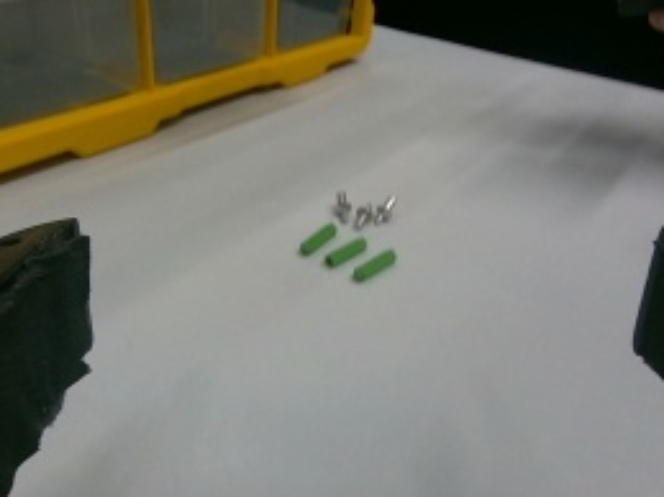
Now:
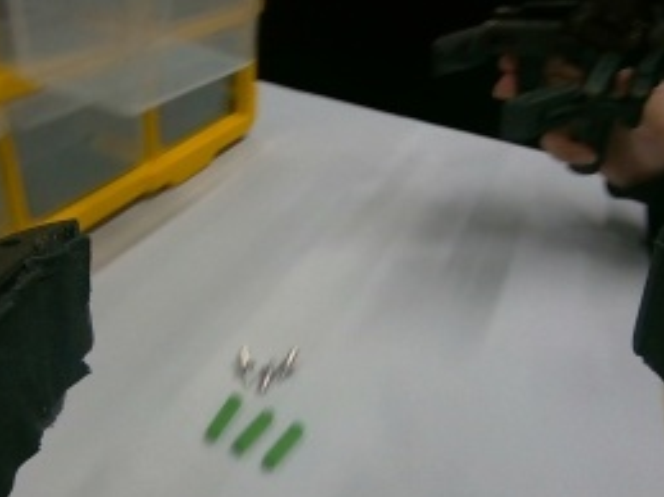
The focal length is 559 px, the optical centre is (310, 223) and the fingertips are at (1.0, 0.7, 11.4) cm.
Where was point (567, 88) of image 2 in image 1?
out of view
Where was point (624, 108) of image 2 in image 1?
out of view
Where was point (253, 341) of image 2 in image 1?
[353, 192]
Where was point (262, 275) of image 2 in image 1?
[366, 151]
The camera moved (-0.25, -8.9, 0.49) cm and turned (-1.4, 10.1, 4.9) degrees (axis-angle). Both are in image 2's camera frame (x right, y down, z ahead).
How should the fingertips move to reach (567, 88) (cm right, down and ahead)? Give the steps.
Match in image 1: out of view, so can't triangulate
Estimated depth ≈ 29.8 cm
Right of the camera ≈ 13.9 cm
Down from the camera ≈ -7.3 cm
Offset = (right, down, depth) - fingertips = (13.9, -7.3, 29.8) - (1.0, 0.7, 11.4) = (12.9, -8.0, 18.4) cm
Would closing now pinch that exact spot? no
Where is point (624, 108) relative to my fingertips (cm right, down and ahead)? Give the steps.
Match in image 1: out of view, so can't triangulate
Estimated depth ≈ 29.2 cm
Right of the camera ≈ 16.6 cm
Down from the camera ≈ -6.1 cm
Offset = (right, down, depth) - fingertips = (16.6, -6.1, 29.2) - (1.0, 0.7, 11.4) = (15.6, -6.8, 17.8) cm
Would closing now pinch that exact spot? no
